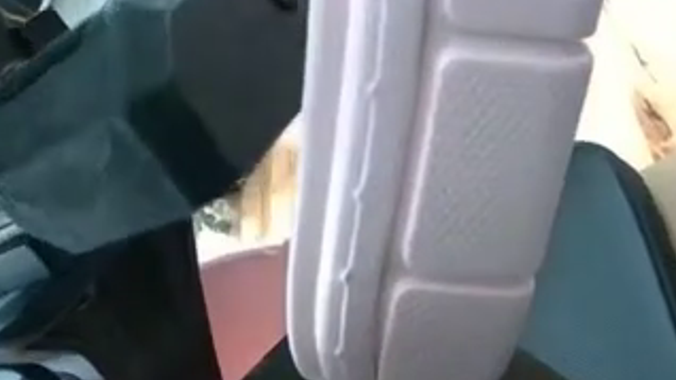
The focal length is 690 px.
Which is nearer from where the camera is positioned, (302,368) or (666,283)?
(302,368)

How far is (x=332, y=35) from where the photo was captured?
0.234 ft

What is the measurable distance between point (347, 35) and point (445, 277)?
0.091 ft

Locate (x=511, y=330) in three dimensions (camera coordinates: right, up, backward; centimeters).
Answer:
(2.0, -1.6, -7.9)

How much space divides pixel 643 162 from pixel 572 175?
0.09 m

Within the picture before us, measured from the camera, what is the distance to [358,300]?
3.05 inches

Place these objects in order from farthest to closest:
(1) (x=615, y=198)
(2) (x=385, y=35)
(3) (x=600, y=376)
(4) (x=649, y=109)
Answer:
1. (4) (x=649, y=109)
2. (1) (x=615, y=198)
3. (3) (x=600, y=376)
4. (2) (x=385, y=35)

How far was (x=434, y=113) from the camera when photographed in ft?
0.23

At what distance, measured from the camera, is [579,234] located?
266 mm

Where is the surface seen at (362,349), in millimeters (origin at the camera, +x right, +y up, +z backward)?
(3, -19, -80)

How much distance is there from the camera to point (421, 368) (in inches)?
3.14

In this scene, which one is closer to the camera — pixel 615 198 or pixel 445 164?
pixel 445 164

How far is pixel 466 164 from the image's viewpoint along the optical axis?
0.07 metres

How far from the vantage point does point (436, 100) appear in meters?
0.07

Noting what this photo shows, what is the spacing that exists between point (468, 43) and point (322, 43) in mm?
15

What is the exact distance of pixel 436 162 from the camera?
0.235 feet

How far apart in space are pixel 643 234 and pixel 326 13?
210 millimetres

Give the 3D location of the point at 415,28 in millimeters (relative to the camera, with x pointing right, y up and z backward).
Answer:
(8, 16, -68)

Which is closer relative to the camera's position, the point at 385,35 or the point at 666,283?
the point at 385,35

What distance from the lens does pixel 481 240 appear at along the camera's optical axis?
7.4cm

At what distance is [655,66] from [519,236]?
342mm

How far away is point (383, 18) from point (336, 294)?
31 mm

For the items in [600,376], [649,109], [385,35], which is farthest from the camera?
[649,109]
